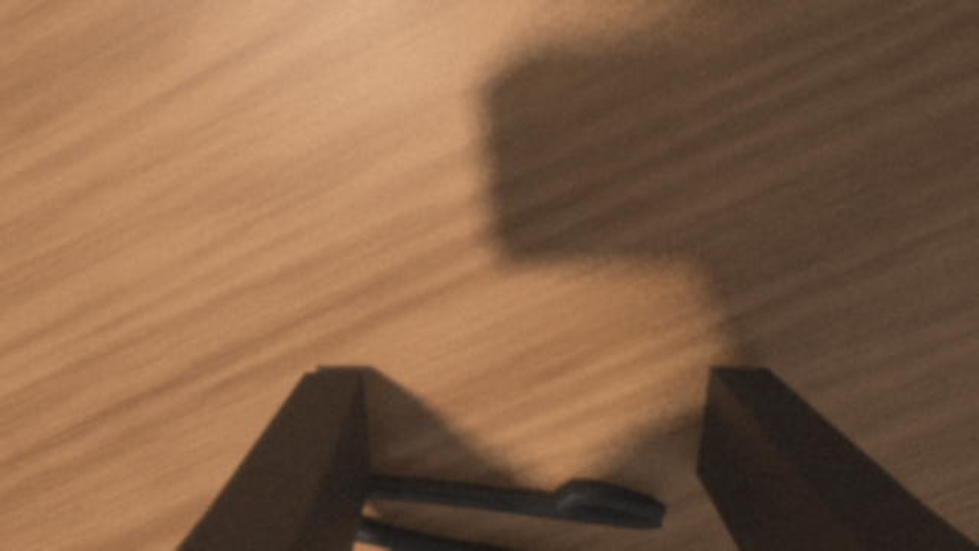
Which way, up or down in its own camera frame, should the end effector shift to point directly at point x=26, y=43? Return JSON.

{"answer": "up"}

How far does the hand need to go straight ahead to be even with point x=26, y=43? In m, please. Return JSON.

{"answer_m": 0.005}

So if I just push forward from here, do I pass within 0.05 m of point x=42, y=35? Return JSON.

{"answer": false}

